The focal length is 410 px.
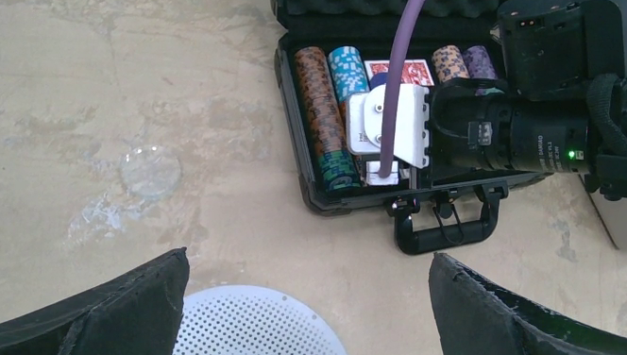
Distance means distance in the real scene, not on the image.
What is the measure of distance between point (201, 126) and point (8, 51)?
0.700ft

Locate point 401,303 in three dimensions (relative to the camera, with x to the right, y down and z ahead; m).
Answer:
(0.096, 0.136, 0.430)

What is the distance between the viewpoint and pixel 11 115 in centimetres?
41.8

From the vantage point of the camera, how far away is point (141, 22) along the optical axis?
0.497 meters

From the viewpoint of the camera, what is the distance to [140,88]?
461mm

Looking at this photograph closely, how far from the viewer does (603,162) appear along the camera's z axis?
23.0cm

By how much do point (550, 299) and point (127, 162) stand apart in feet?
1.674

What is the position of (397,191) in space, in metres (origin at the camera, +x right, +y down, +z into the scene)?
(0.090, 0.015, 0.430)

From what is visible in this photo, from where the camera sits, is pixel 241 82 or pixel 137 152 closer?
pixel 137 152

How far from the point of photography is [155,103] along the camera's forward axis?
458 mm

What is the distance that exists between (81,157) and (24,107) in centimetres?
8.0

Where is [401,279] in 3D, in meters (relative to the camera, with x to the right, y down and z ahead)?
(0.098, 0.113, 0.440)

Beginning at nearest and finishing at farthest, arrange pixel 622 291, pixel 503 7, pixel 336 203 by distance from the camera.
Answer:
pixel 503 7 < pixel 336 203 < pixel 622 291

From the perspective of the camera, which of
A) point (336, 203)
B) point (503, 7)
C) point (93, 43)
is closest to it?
point (503, 7)

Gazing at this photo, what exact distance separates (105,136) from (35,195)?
0.280 feet

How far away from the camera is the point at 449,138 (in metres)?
0.303

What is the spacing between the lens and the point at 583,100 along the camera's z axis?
0.243m

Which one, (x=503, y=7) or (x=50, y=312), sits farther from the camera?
(x=503, y=7)

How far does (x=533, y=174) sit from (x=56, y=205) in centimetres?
51.7

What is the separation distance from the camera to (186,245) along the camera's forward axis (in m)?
0.405

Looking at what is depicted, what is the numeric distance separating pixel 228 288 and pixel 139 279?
233mm

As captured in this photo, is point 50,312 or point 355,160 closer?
point 50,312

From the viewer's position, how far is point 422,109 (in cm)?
30.1
